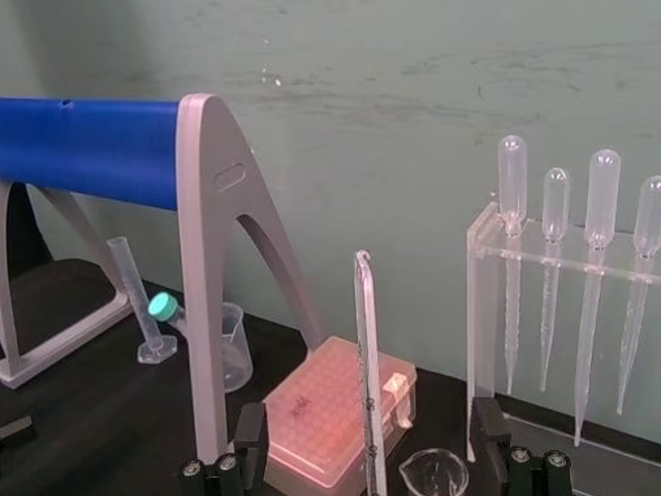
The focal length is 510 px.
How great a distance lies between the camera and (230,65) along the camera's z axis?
0.785m

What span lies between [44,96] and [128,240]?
0.366m

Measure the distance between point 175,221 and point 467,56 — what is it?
0.705 meters

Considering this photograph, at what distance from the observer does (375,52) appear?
25.01 inches

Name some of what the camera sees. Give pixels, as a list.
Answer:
- thermometer (368,359)

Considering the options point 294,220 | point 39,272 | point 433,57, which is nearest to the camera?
point 433,57

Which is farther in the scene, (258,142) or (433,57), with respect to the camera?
(258,142)

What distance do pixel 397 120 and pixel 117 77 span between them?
594 millimetres

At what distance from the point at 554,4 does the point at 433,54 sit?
0.140 metres

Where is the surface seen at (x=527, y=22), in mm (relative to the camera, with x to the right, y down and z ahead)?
(205, -234, 520)

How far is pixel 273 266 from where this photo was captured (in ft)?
1.310

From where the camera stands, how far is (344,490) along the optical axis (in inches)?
13.58

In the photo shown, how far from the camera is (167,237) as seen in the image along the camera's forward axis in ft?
3.645

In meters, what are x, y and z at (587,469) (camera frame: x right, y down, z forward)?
(0.177, 0.152, 0.350)

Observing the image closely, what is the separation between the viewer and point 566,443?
370 millimetres

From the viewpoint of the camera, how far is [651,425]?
638 millimetres

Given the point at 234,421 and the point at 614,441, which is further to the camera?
the point at 234,421

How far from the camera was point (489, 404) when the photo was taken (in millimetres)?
168
